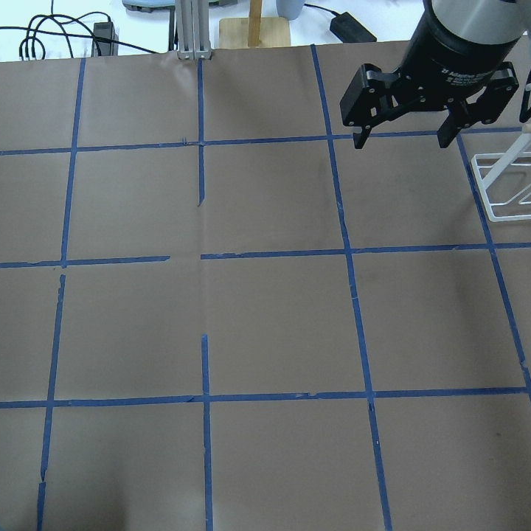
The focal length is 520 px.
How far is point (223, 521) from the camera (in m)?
0.71
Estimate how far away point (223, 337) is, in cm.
82.5
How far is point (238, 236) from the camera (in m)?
0.90
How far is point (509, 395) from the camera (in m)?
0.77
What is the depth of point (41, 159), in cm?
99.0
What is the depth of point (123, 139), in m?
0.99
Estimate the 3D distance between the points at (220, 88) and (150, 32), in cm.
31.1
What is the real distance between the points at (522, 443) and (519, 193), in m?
0.41
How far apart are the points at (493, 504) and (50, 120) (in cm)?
98.5
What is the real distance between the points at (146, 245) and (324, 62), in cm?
53.3
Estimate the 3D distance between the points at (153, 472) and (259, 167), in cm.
55.3
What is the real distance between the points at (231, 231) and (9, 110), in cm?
52.7
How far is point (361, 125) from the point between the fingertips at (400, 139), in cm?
7.0
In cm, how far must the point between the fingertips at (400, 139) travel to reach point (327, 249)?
33.2
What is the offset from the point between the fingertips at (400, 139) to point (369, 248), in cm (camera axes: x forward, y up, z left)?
30.9, -10.9, -7.2
